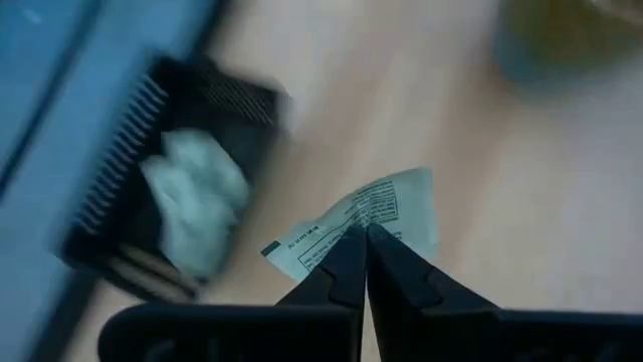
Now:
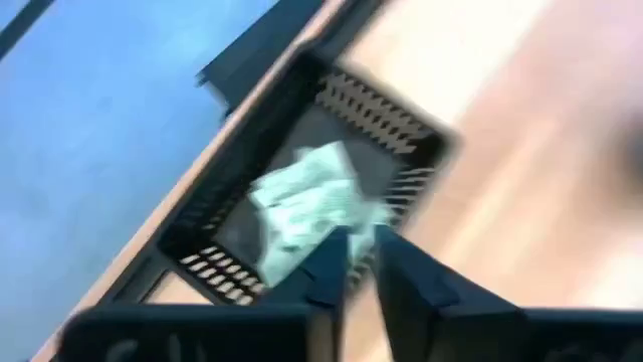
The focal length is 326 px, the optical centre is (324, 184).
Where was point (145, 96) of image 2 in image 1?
hidden
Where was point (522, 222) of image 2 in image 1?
[401, 153]
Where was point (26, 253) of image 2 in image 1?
hidden
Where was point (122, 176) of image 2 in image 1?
hidden
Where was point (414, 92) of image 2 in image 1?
[280, 67]
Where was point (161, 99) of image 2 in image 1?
hidden
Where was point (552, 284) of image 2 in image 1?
[442, 202]
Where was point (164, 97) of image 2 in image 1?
hidden
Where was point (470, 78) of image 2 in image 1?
[326, 41]
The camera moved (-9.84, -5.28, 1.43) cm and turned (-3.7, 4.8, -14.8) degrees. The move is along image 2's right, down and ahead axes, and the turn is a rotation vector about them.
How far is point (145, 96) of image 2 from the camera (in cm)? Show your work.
Match in image 1: hidden, so can't triangulate
Depth by eye ~ 114.1 cm
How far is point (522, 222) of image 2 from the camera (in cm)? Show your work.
Match in image 1: (401, 153)
Lens distortion: small
Without the rotation = (401, 153) rotated by (3.7, -4.8, 14.8) degrees = (381, 150)
Parallax in x = 381 - 522 = -141 px
Pixels from centre = 381 - 324 = 57 px
Depth = (focal length * move right - pixels from centre * move ahead) / parallax = (326 * (-9.84) - 57 * 1.43) / (-141) = (-3207.84 - 81.51) / (-141) = -3289.35 / (-141) = 23.3 cm
